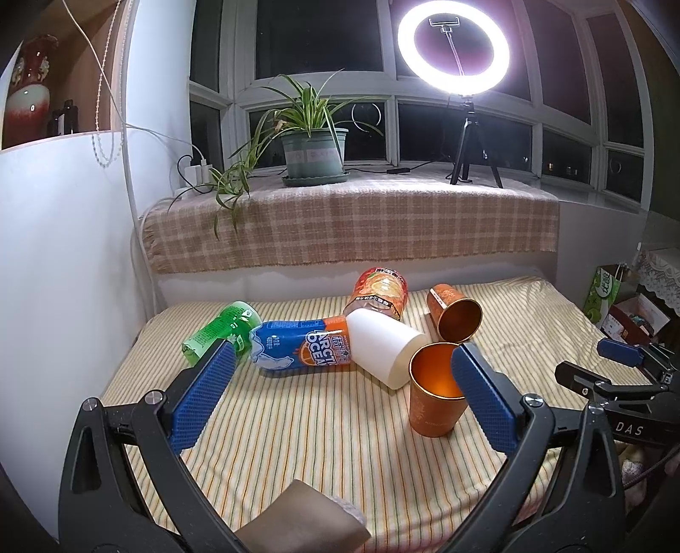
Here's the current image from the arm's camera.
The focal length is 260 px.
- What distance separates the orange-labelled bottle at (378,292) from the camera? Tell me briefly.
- Its depth is about 34.3 centimeters.
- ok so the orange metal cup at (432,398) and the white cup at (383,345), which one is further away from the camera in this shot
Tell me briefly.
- That would be the white cup.
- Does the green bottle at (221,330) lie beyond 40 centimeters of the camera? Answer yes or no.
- No.
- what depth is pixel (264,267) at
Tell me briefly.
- Roughly 48.5 centimeters from the viewpoint.
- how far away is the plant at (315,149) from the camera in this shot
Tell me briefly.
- The plant at (315,149) sits about 48.1 centimeters away.
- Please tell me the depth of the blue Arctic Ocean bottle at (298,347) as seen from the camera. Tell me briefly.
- Somewhere near 29.7 centimeters.
